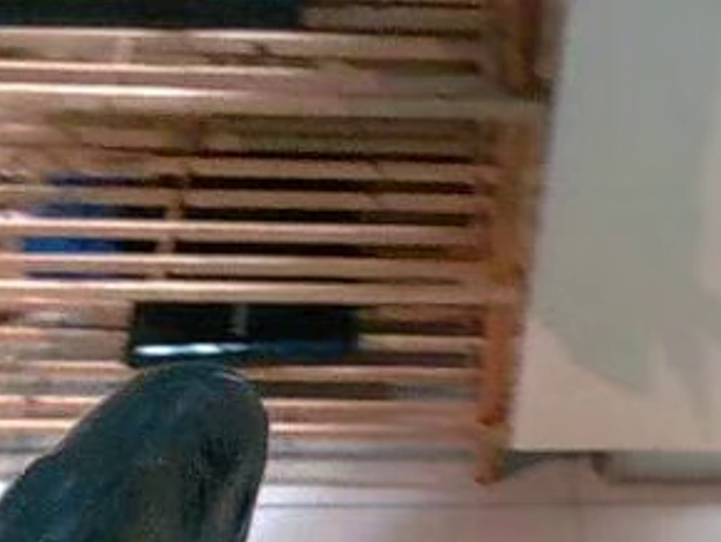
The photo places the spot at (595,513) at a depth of 91.8 centimetres.
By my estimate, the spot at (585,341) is 79.0 centimetres from the camera.
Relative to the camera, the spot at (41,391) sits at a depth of 106.5 centimetres.
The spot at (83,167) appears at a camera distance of 95.0 centimetres.
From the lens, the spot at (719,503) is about 91.3 centimetres away.
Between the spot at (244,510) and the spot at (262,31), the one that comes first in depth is the spot at (244,510).
